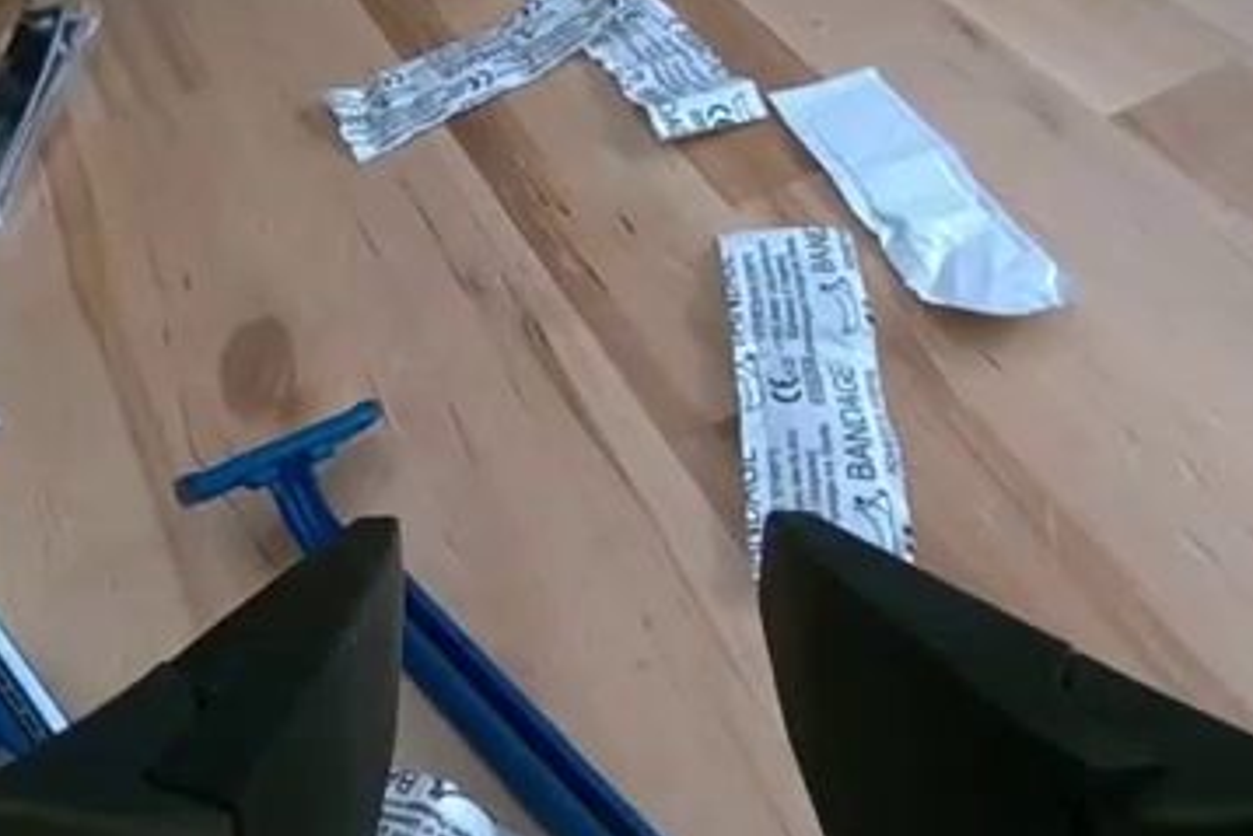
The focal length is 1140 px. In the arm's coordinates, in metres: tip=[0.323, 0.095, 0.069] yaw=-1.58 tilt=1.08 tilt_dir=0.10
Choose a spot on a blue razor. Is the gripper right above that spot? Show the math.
Blue razor: pixel (470, 694)
Spot straight below the gripper: (662, 818)
Error right in the image: about -0.028 m
Error up in the image: about 0.021 m
Image right, in the arm's axes = (cos(yaw), sin(yaw)) = (cos(-1.58), sin(-1.58)) = (-0.009, -1.000)
Image up, in the arm's axes = (-sin(yaw), cos(yaw)) = (1.000, -0.009)
Move = error right * image right + error up * image up = -0.028 * (-0.009, -1.000) + 0.021 * (1.000, -0.009) = (0.021, 0.028) m
New position = tip + move = (0.323, 0.095) + (0.021, 0.028) = (0.344, 0.123) m
Distance to move = sqrt(0.021^2 + 0.028^2) = 0.035 m
Lined up (within 0.02 m)? 0.035 >= 0.02, so no
